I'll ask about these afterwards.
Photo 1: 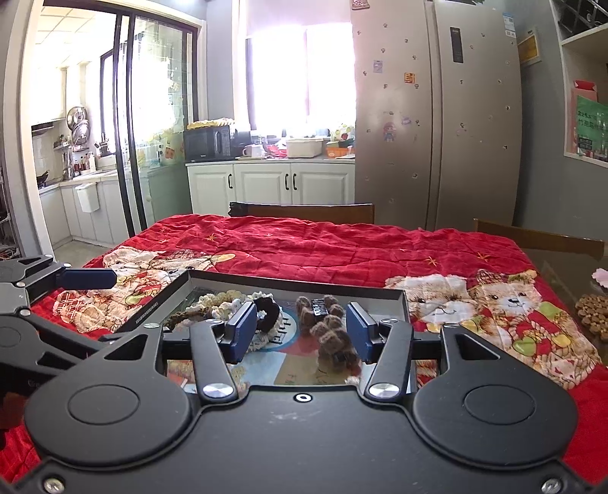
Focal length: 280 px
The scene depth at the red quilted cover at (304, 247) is 55.8cm.
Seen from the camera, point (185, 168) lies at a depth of 223.7cm.
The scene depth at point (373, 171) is 138.2cm.
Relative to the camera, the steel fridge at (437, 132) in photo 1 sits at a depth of 121.0cm.
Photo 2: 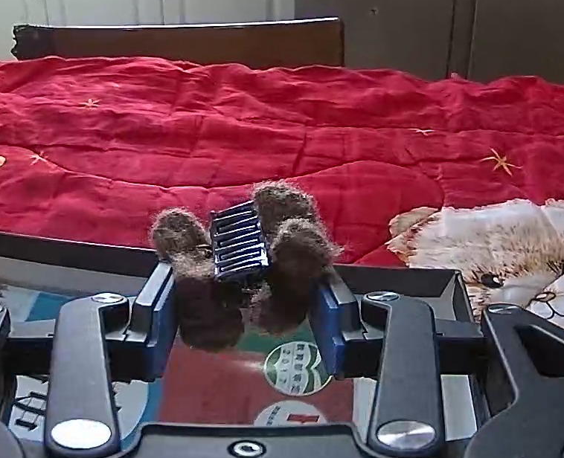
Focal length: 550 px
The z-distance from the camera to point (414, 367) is 7.8cm.
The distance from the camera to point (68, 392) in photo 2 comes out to 6.7cm.
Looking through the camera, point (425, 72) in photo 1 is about 111.4cm away.
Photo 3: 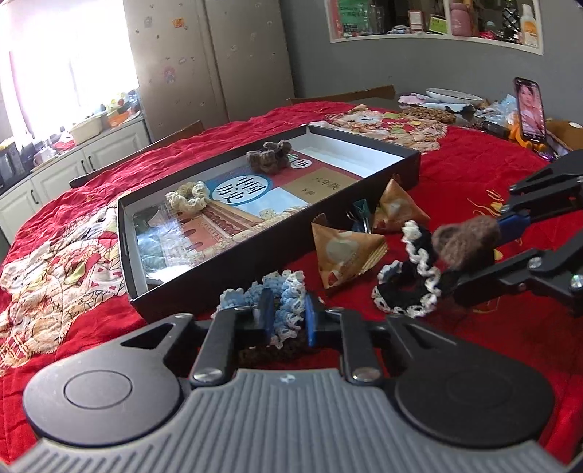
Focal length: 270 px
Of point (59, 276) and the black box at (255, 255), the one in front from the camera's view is the black box at (255, 255).
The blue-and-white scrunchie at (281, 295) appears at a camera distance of 14.6cm.
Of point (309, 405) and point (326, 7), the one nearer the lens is point (309, 405).
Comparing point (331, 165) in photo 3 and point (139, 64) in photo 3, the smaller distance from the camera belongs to point (331, 165) in photo 3.
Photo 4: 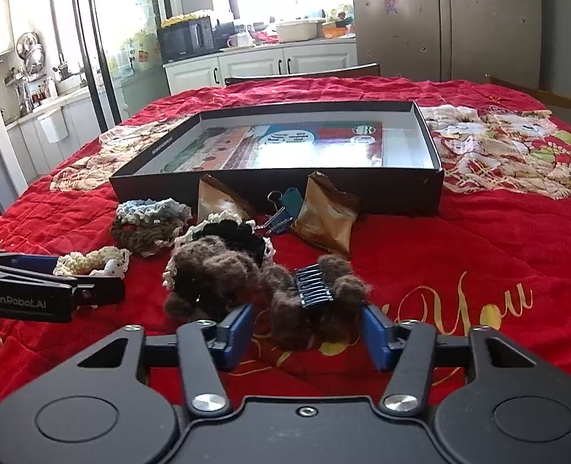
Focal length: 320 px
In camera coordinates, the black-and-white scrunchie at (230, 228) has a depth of 19.3cm.
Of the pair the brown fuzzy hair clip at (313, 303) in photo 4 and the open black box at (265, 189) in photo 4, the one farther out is the open black box.
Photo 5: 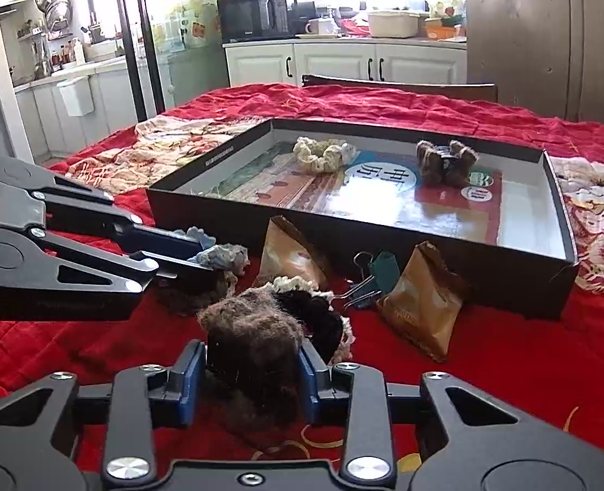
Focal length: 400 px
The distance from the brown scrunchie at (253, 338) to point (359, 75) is 196.9cm.
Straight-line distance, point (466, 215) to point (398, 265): 11.2cm.
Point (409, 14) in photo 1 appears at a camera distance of 101.0cm.
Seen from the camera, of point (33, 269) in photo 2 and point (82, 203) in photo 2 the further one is point (82, 203) in photo 2.
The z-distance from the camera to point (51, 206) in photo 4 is 38.0cm.
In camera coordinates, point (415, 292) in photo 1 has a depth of 39.6cm.
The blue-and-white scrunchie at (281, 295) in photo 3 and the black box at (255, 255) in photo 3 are 5.5cm apart.
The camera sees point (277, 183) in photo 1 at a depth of 193.5cm.
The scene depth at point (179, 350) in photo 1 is 8.1cm.
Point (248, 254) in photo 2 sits 13.3cm from the camera.
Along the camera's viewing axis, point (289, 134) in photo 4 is 41.4cm out.
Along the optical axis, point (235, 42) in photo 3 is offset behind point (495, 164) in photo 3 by 91.3cm.
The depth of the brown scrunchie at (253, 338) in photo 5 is 12.2cm.
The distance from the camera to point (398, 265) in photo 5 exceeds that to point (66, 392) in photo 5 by 17.2cm.
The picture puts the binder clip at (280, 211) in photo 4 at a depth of 25.3cm.
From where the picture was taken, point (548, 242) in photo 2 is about 30.6cm away.
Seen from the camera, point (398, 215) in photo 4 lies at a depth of 25.0cm.
